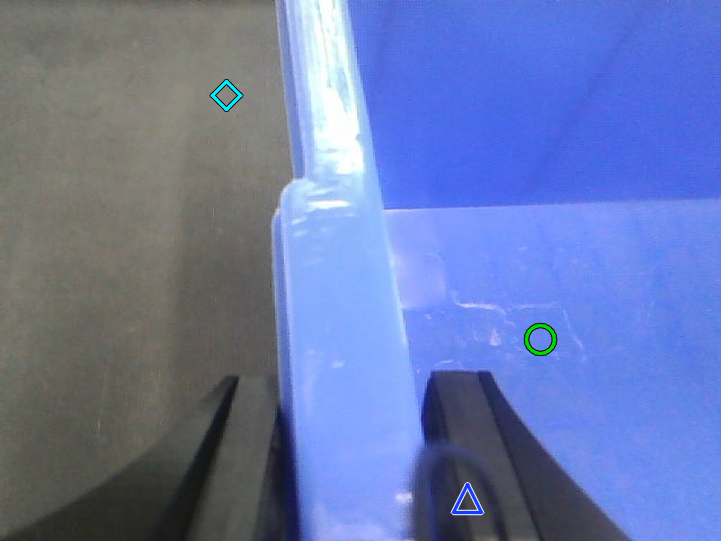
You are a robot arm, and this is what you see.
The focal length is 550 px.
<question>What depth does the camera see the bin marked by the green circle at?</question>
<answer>29.7 centimeters from the camera.</answer>
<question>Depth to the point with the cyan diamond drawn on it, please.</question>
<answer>The point with the cyan diamond drawn on it sits about 71.9 centimeters away.</answer>
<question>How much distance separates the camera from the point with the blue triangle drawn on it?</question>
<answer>Depth: 7.6 centimeters.</answer>
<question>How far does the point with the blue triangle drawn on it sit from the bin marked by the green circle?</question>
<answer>Somewhere around 23.8 centimeters.</answer>
